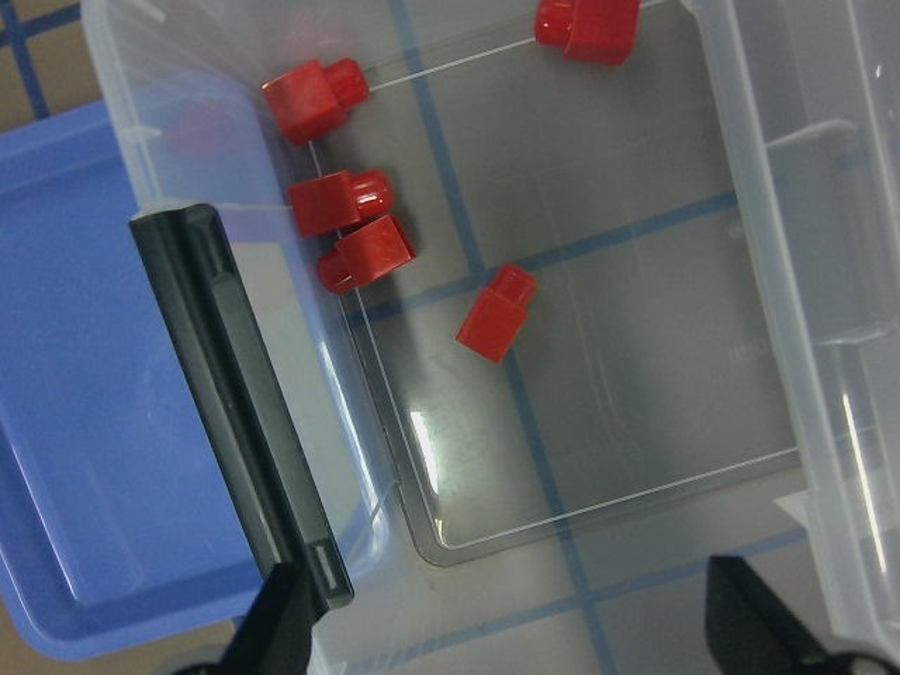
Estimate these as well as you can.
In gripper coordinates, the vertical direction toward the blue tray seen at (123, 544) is down.
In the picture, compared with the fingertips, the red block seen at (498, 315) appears higher.
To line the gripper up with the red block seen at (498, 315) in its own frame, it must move 0.046m up.
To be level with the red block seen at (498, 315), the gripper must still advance 0.236m.
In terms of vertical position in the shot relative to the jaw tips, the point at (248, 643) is further down.
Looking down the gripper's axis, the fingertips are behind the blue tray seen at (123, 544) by 0.281m.
